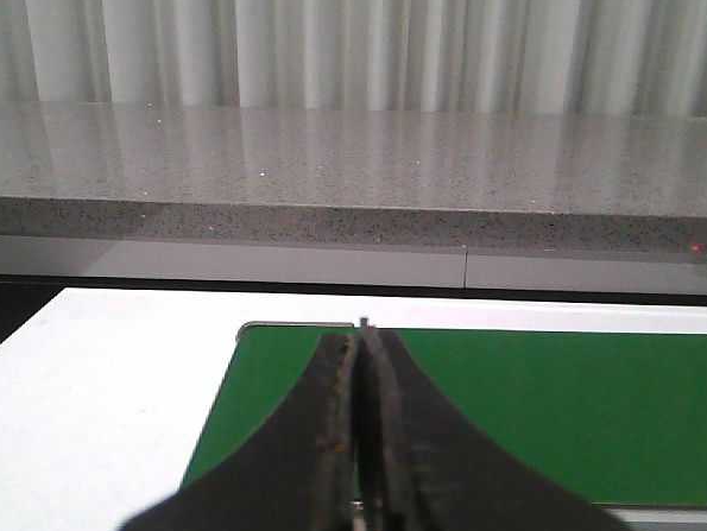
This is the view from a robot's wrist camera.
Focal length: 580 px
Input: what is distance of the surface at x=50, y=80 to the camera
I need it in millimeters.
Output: 1013 mm.
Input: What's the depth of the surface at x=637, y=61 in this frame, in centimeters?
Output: 97.6 cm.
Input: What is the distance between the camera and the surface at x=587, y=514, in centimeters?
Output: 6.2 cm.
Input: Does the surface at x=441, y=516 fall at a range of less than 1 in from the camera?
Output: No.
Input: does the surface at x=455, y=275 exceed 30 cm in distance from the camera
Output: Yes.
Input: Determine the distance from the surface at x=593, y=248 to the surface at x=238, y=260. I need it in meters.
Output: 0.352 m.
